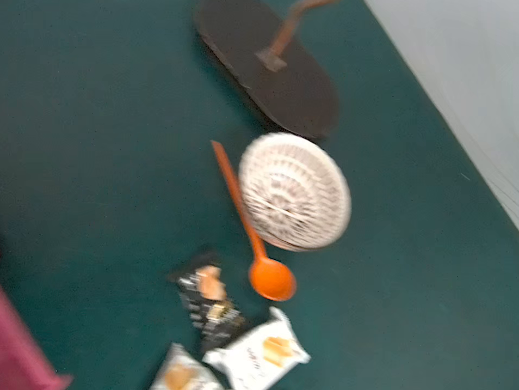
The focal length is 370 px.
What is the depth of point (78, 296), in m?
0.302
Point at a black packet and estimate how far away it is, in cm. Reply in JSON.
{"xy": [217, 317], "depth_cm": 33.2}
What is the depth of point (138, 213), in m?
0.343
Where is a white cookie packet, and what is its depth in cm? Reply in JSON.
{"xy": [260, 356], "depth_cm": 32.9}
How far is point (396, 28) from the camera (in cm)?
58.9
